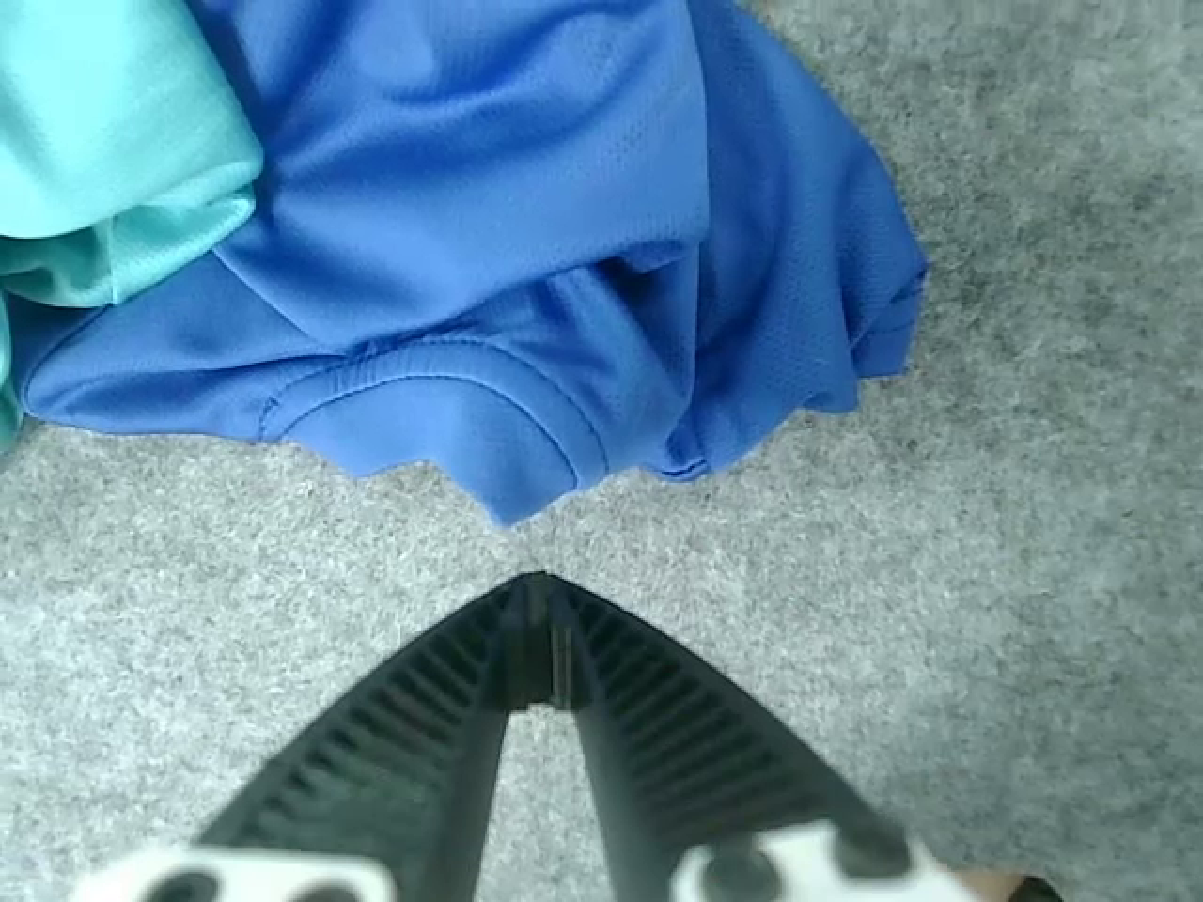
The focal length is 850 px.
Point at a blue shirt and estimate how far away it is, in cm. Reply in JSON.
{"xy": [547, 247], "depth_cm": 14.7}
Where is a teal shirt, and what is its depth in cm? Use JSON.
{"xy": [94, 153], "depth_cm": 14.1}
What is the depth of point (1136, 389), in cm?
18.2
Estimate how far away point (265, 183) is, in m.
0.18
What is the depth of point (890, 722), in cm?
20.0
